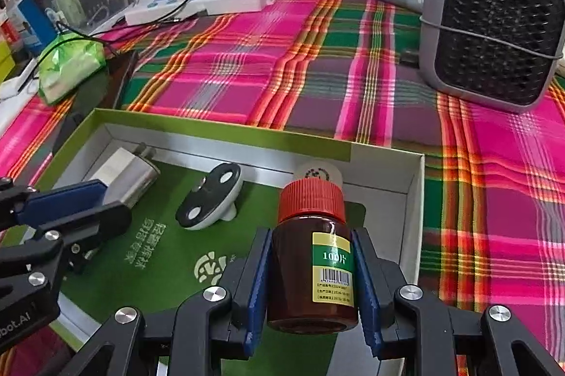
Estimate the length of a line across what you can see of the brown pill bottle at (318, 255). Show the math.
Physical span ≈ 2.8 cm
Opposite edges: (271, 255), (352, 255)
Apparent span = 352 - 271 = 81 px
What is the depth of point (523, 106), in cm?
19.2
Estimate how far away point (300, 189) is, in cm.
11.3
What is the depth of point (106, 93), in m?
0.251
